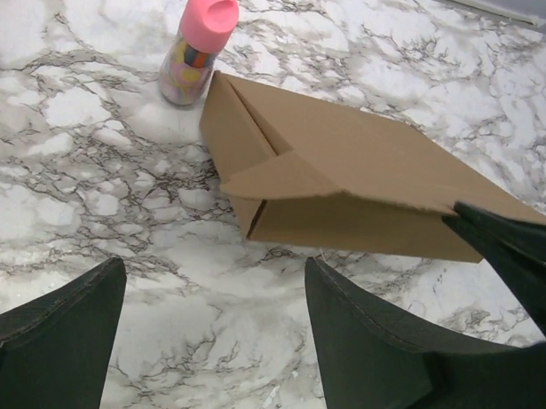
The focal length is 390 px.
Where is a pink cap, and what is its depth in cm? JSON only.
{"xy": [201, 27], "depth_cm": 29.3}
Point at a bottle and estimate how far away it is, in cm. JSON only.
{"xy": [188, 75], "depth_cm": 35.1}
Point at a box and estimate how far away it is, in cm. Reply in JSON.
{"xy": [340, 181], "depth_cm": 21.1}
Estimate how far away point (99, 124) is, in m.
0.375
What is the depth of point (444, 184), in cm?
27.4
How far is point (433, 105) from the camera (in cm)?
57.0
